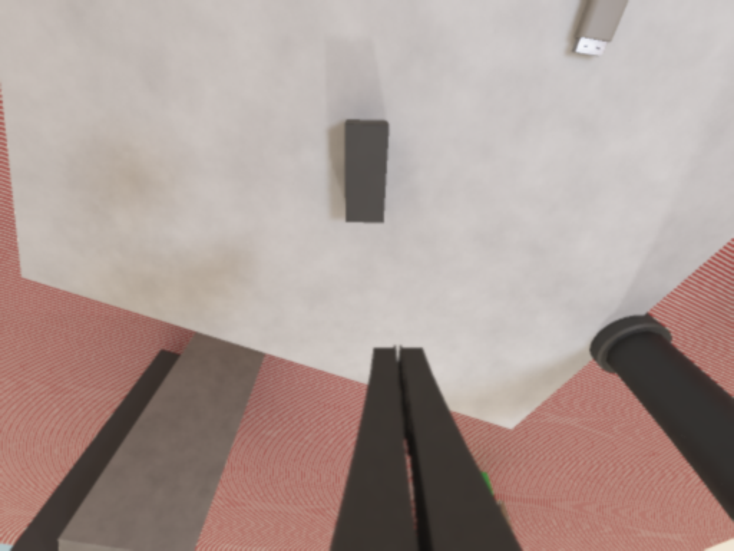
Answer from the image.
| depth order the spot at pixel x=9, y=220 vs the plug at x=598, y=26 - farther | spot at pixel x=9, y=220 |
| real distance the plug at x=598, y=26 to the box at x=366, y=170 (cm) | 20.6 |
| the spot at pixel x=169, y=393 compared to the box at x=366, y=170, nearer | box at x=366, y=170 |
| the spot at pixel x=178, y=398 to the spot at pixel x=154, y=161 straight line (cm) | 117.9 |
